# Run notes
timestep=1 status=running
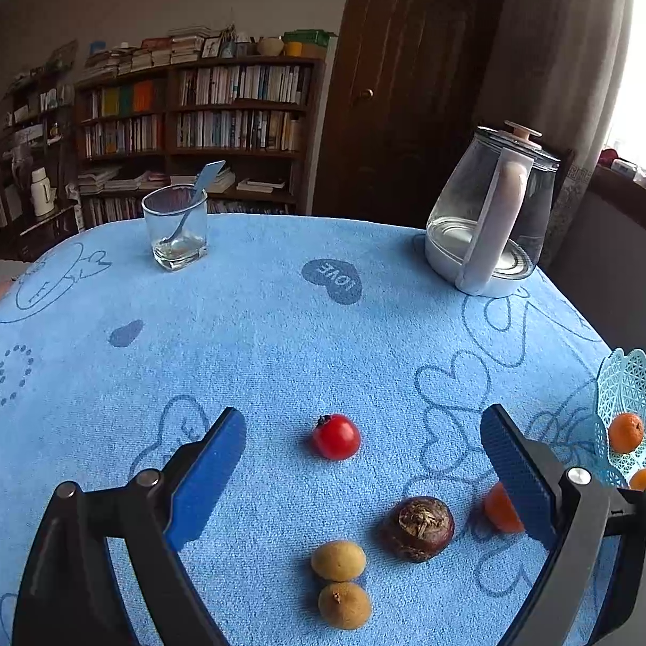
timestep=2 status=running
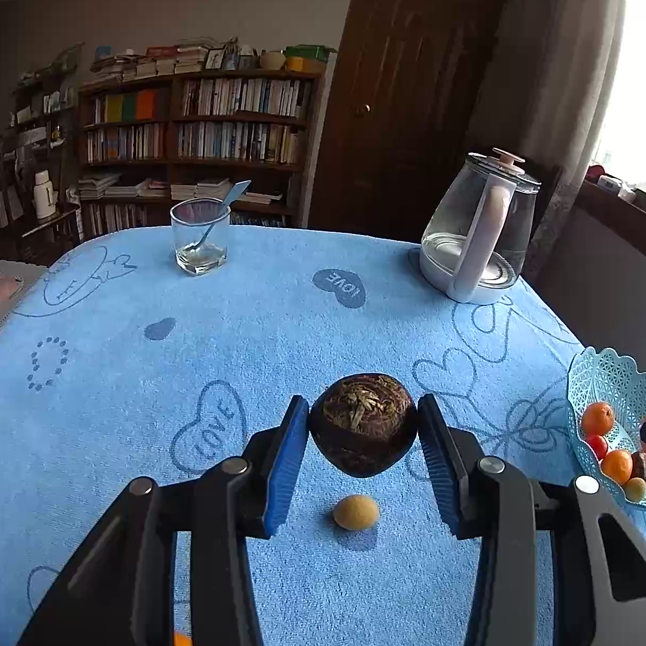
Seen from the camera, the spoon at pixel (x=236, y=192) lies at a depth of 304 mm.
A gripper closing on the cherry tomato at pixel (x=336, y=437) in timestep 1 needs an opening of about 31 mm.
